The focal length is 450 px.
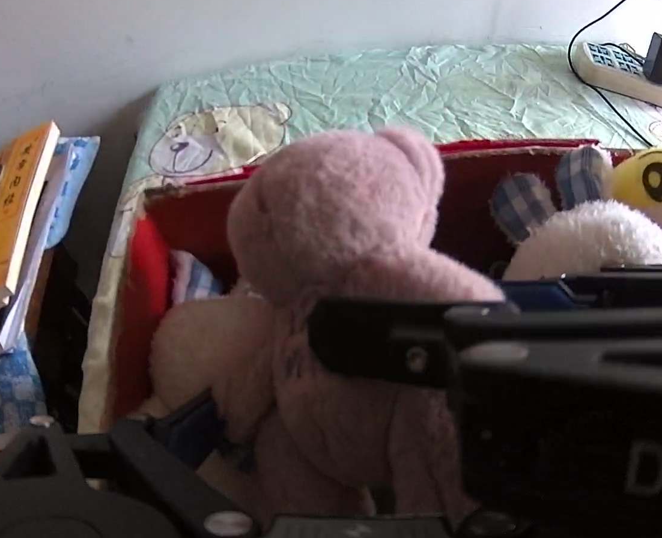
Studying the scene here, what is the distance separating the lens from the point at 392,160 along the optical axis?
0.401 ft

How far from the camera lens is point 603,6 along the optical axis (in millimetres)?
522

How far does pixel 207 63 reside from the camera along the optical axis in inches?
21.19

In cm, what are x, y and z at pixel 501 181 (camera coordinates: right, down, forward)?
(7.9, -4.2, 19.6)

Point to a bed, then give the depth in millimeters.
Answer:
(408, 89), 486 millimeters

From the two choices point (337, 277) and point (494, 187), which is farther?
point (494, 187)

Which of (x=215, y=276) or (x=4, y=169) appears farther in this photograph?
(x=4, y=169)

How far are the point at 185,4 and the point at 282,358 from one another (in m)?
0.525

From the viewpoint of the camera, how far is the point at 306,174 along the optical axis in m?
0.114

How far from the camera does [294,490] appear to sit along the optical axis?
0.119 m

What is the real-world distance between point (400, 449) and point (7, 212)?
427 mm

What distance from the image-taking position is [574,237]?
12.9cm

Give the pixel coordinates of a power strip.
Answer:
[627,71]

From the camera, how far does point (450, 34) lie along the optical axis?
55.9 cm

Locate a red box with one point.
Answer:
(131, 305)

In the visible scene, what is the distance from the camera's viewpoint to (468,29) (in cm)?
55.2

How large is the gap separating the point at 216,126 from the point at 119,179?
0.292 metres

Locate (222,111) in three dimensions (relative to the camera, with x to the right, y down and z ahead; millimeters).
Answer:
(-123, -176, 473)

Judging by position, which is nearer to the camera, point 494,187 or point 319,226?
point 319,226

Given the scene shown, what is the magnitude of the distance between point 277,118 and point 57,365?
0.354 meters
